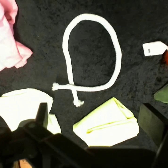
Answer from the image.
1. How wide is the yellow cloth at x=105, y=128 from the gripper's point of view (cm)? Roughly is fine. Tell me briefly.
About 18 cm across.
